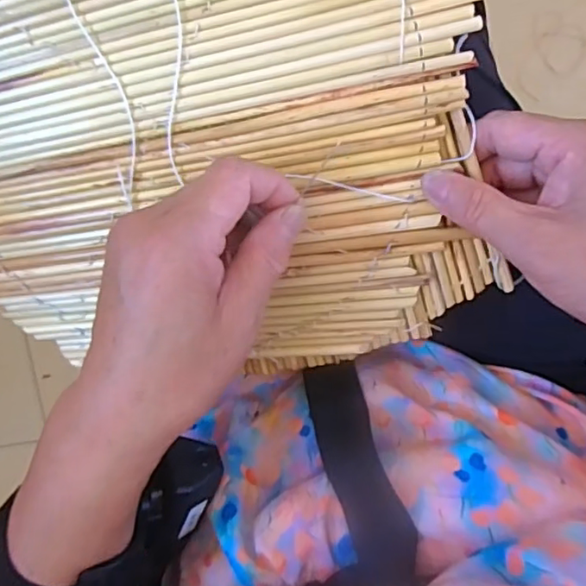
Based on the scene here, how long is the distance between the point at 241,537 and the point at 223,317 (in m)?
0.13

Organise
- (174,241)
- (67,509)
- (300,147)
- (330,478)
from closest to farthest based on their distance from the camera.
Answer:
(174,241) < (67,509) < (300,147) < (330,478)

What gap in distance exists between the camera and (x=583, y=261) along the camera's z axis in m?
0.22

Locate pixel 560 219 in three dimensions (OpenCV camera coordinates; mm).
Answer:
(104, -30, 227)

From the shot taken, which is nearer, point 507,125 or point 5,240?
point 507,125

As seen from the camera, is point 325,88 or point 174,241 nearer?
point 174,241

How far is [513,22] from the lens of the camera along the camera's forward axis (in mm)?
624

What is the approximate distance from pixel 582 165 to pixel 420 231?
7.2 cm

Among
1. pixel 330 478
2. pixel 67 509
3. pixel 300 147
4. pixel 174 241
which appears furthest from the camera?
pixel 330 478

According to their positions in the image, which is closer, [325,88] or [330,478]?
[325,88]

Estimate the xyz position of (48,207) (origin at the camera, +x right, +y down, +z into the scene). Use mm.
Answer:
(-135, -47, 296)

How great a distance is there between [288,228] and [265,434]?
14.8cm

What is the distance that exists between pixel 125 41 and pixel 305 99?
0.09 metres

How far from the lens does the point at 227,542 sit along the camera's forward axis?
295 millimetres

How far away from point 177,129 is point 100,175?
51 mm

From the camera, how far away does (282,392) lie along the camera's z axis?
35.1 cm

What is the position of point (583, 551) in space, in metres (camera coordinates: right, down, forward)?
(0.104, 0.091, 0.232)

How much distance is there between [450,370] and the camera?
1.052ft

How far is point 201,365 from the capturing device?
8.65 inches

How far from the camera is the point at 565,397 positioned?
1.070ft

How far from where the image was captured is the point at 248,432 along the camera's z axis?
13.34 inches

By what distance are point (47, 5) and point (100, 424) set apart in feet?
0.64

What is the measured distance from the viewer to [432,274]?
281mm
